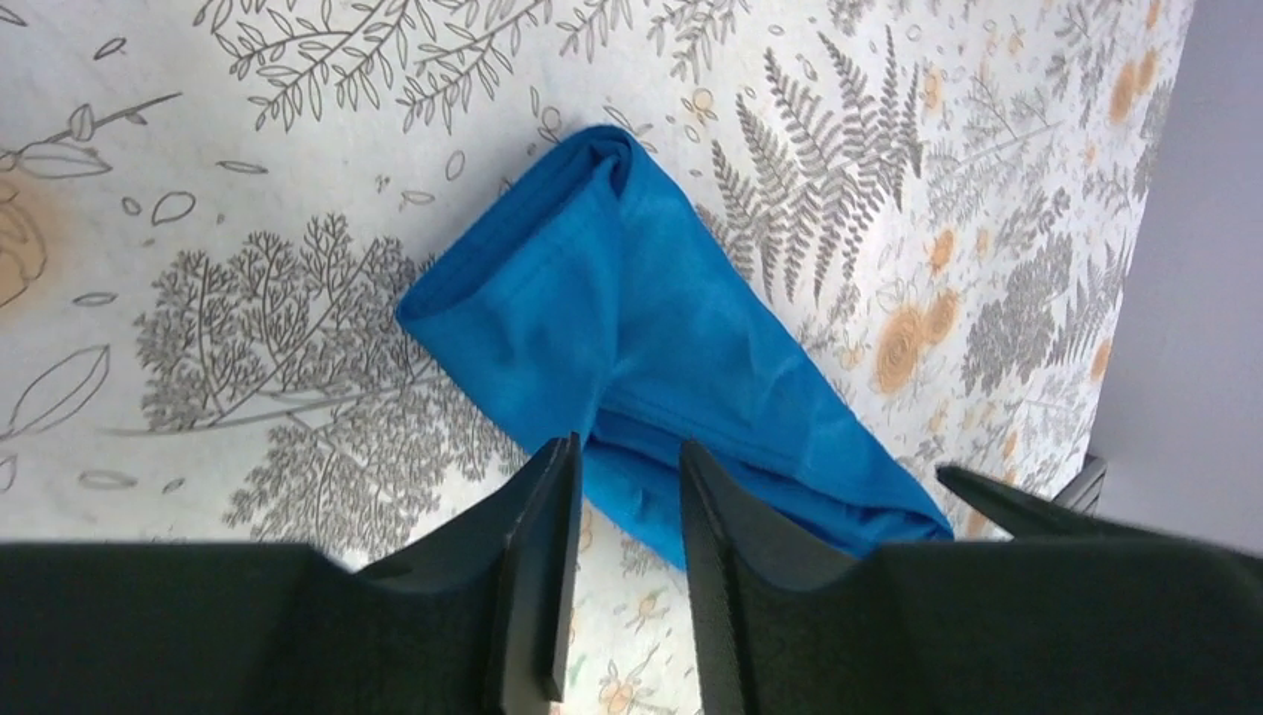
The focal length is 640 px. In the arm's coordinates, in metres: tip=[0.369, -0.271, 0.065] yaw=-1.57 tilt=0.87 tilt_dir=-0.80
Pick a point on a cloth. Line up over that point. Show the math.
Cloth: pixel (586, 313)
Going straight down, the gripper lands at: (558, 411)
Offset right in the picture ≈ 0.007 m
Offset up in the picture ≈ 0.026 m
Picture right, in the arm's axes = (cos(yaw), sin(yaw)) = (cos(-1.57), sin(-1.57)) = (0.001, -1.000)
Picture up, in the arm's axes = (-sin(yaw), cos(yaw)) = (1.000, 0.001)
Move = offset right × picture right + offset up × picture up = 0.007 × (0.001, -1.000) + 0.026 × (1.000, 0.001) = (0.026, -0.007) m
Goal = tip + move = (0.369, -0.271) + (0.026, -0.007) = (0.395, -0.278) m
Length of the move = √(0.026² + (-0.007)²) = 0.027 m
Lined up already (within 0.02 m)? 0.027 ≥ 0.02, so no
